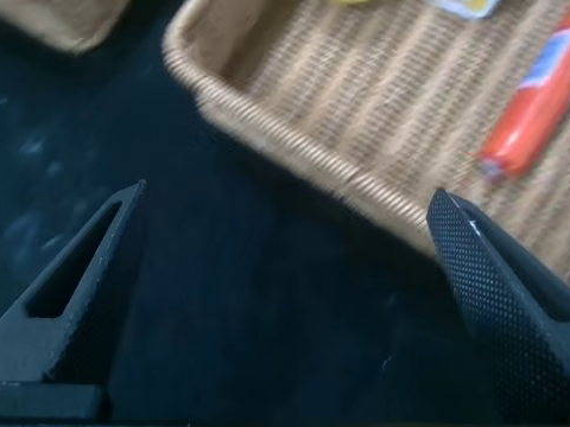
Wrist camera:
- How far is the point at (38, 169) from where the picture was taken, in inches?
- 11.3 in
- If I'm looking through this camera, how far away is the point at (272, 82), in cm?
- 27.4 cm
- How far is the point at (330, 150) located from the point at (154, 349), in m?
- 0.183 m
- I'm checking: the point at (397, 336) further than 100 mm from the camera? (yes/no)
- Yes
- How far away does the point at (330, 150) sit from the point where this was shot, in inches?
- 10.4 in
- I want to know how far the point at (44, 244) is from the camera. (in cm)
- 27.7 cm
